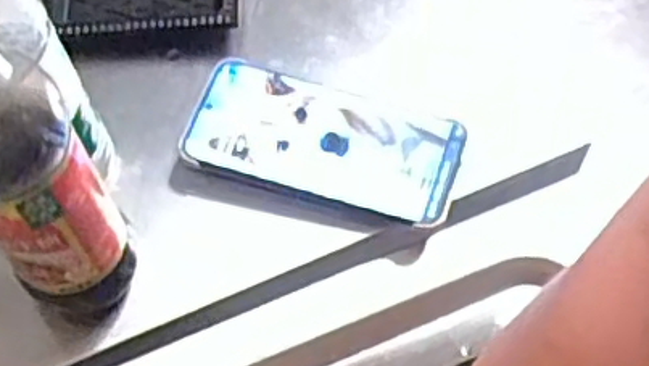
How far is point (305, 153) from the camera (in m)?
0.544
